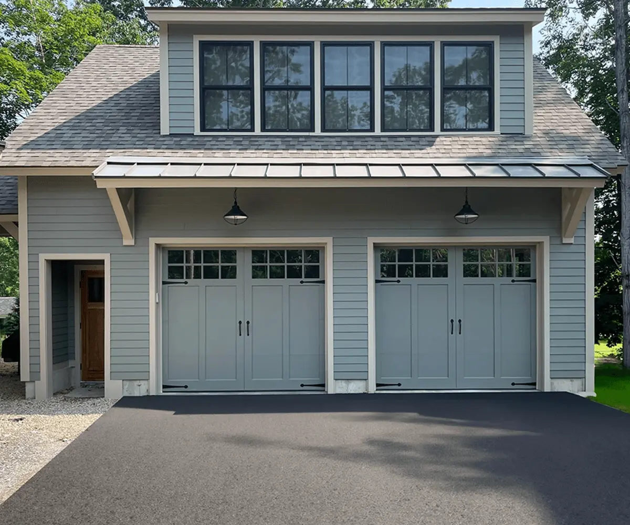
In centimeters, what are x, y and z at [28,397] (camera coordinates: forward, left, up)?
(794, 404, -191)

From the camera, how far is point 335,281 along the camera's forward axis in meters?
7.92

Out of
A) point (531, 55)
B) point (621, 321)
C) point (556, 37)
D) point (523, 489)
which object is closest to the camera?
point (523, 489)

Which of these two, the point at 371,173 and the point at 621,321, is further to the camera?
the point at 621,321

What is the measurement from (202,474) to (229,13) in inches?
253

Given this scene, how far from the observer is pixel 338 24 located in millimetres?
8320

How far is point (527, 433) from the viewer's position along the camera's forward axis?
5.86 m

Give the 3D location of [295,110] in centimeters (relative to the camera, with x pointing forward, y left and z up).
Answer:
(851, 30, 230)

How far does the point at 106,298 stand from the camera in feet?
25.7

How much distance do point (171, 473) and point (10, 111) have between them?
15.7m

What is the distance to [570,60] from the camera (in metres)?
13.4

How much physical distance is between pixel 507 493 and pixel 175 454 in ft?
9.55

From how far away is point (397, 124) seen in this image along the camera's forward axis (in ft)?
28.0

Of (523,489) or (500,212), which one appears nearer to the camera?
(523,489)

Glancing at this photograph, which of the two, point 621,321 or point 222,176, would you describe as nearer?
point 222,176

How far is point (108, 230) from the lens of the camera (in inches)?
309

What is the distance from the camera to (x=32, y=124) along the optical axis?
8.33m

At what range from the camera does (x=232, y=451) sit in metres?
5.29

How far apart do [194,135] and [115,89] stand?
83.8 inches

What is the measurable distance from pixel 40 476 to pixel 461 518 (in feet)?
11.1

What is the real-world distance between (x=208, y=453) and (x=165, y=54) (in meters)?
5.96

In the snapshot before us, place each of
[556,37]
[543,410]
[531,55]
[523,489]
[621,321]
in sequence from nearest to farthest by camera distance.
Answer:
[523,489], [543,410], [531,55], [621,321], [556,37]

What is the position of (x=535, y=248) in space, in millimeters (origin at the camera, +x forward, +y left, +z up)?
(8156, -3196, 202)
